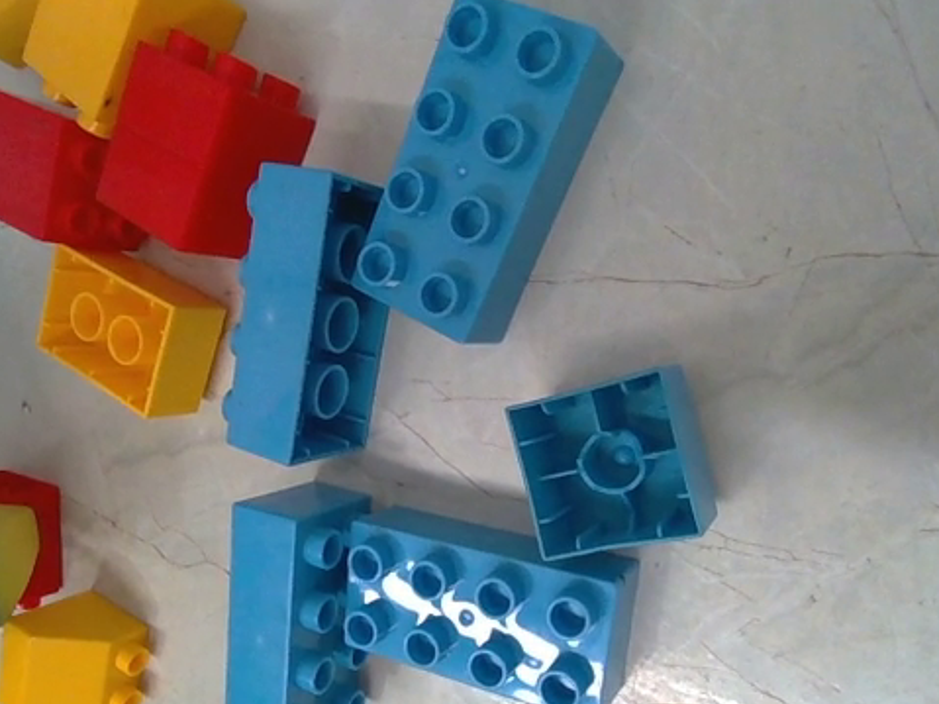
dist the blue square brick seen at <612, 453> to the red two-stud brick seen at <202, 120>?
Answer:
11.5 cm.
Can the hand, opened 7 cm, get around the blue square brick seen at <612, 453>? Reply YES or NO.
Answer:
YES.
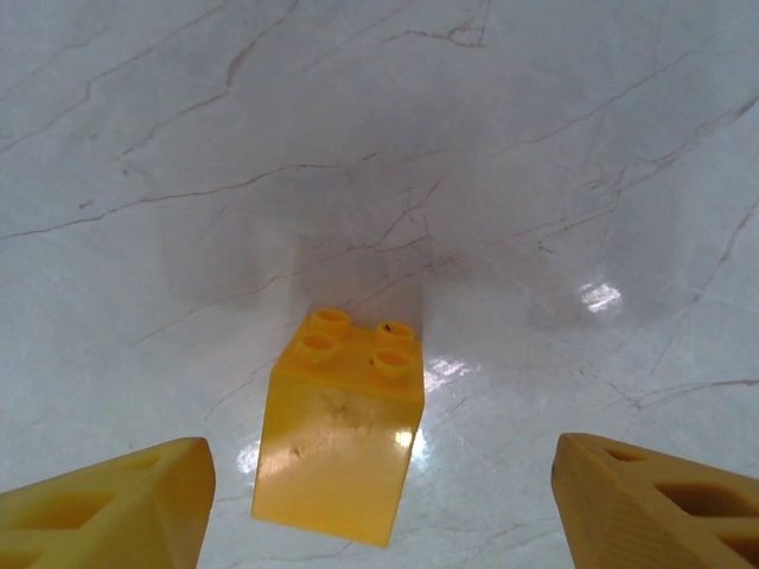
Can the hand, opened 2 cm, get around the yellow brick seen at <346, 385>? Reply YES or NO.
Answer:
NO.
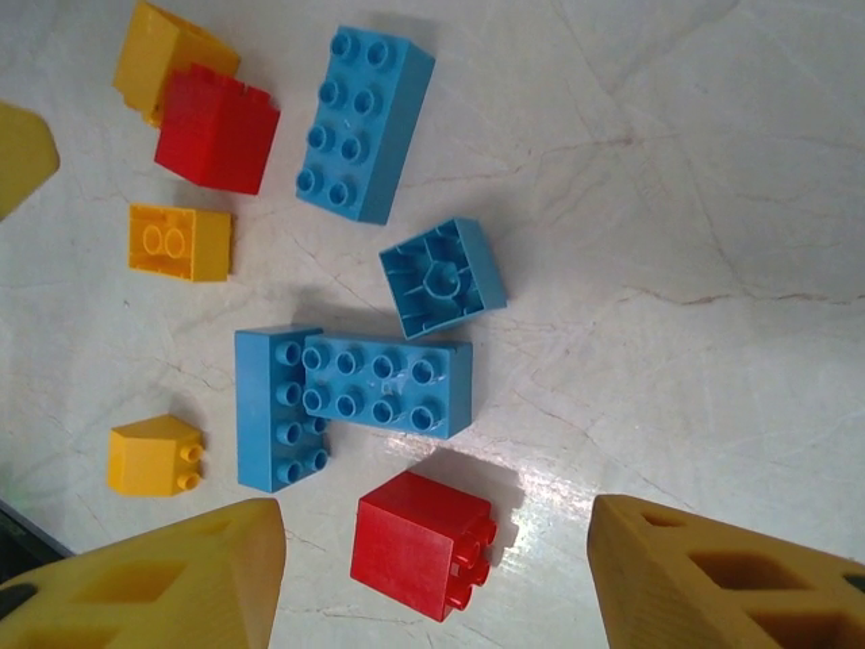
Can the hand, opened 12 cm, get around the red lego seen at <425, 533>? Reply YES or NO.
Answer:
YES.
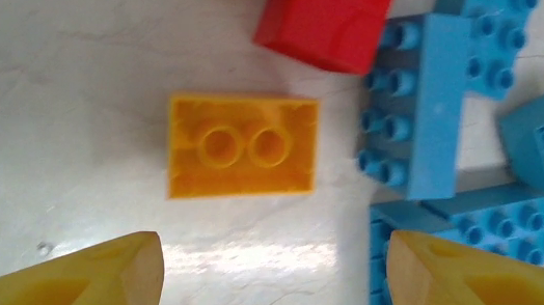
Can the hand, opened 5 cm, get around the long blue brick seen at <416, 80>? Reply YES or NO.
Answer:
YES.
